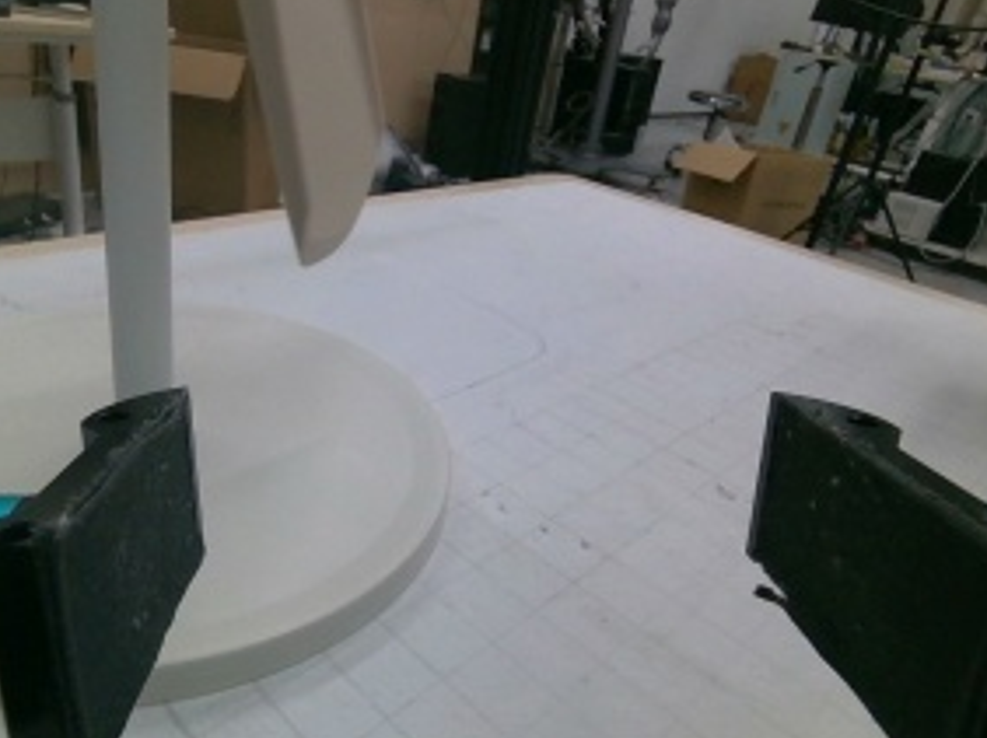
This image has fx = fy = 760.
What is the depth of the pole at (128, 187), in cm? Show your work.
Actual size ≈ 1.8 cm
Opposite edges: (103, 189), (169, 186)
Size in pixels = √((169 - 103)² + (189 - 186)²) = 66 px
Distance = focal length · actual size / size in pixels = 760 · 1.8 / 66 = 20.7 cm
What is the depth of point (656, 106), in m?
4.347
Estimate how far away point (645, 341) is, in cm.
40.7
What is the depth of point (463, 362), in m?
0.358
